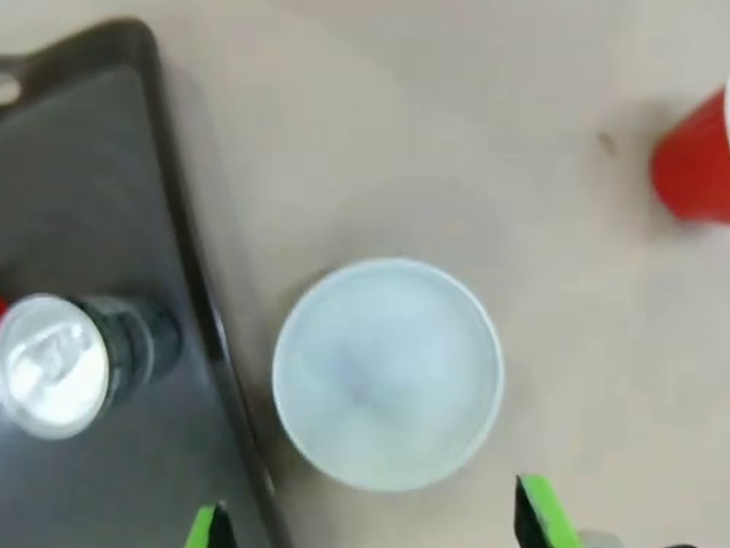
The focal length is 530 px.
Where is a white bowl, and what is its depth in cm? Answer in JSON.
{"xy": [388, 363], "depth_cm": 29.7}
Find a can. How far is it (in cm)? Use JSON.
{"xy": [67, 357], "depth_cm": 17.5}
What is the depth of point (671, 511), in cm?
30.8
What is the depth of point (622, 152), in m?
0.301
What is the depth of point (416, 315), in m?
0.287
